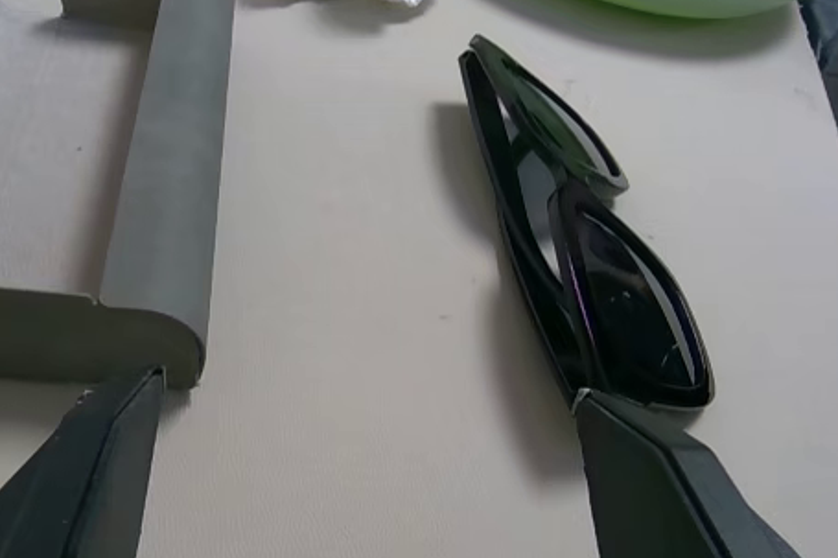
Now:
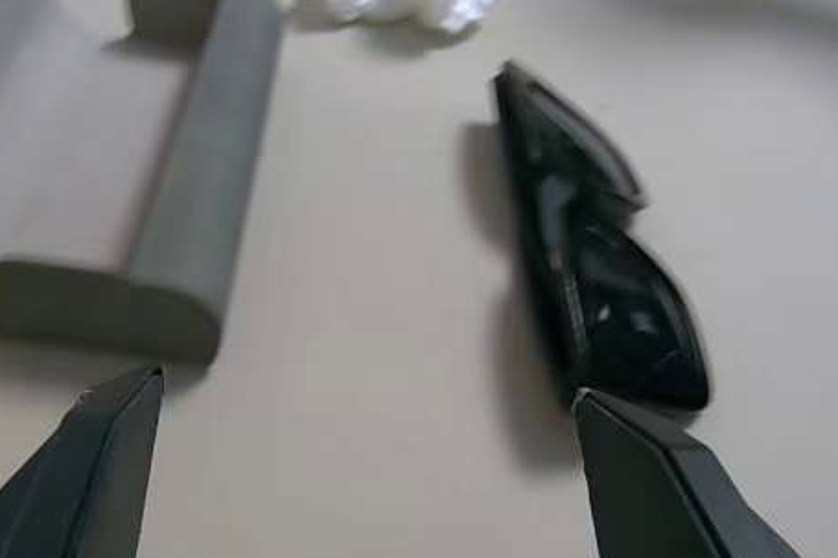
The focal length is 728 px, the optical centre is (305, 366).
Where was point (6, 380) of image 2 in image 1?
out of view
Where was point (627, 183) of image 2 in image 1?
[606, 164]
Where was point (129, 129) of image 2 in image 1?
[73, 123]
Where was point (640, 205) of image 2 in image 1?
[620, 187]
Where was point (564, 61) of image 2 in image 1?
[525, 34]
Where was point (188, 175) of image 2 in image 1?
[152, 177]
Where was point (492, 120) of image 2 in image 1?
[465, 101]
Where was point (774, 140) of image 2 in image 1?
[738, 112]
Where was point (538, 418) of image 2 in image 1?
[542, 423]
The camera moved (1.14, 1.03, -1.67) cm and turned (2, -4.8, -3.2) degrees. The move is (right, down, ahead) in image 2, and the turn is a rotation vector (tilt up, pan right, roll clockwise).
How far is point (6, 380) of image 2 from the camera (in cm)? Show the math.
In image 1: out of view, so can't triangulate
Estimated depth ≈ 18.2 cm
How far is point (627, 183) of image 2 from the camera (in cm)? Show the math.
In image 1: (606, 164)
Lens distortion: small
Corrected for the turn = (606, 164) rotated by (-2, 4.8, 3.2) degrees = (688, 203)
Parallax in x = 688 - 627 = 61 px
Pixels from centre = 688 - 305 = 383 px
Depth = (focal length · move right - pixels from centre · move ahead) / parallax = (728 · 1.14 - 383 · (-1.67)) / 61 = (829.92 - (-639.61)) / 61 = 1469.53 / 61 = 24.1 cm
